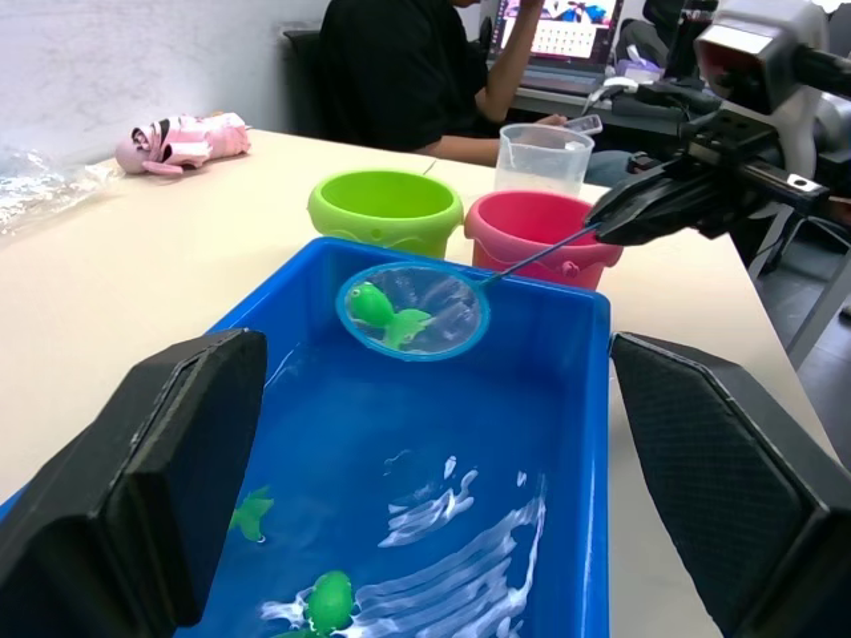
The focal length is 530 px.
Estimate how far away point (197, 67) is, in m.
0.839
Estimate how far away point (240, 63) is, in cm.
90.6
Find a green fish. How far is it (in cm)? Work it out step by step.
Position in the image: (246, 517)
Opposite edges: (245, 538), (257, 490)
Size in the image = sqrt((257 - 245)^2 + (538 - 490)^2) = 49 px
Physical size ≈ 2.5 cm
Distance from the camera = focal length * physical size / size in the image = 530 * 2.5 / 49 = 27.0 cm
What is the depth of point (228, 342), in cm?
8.2
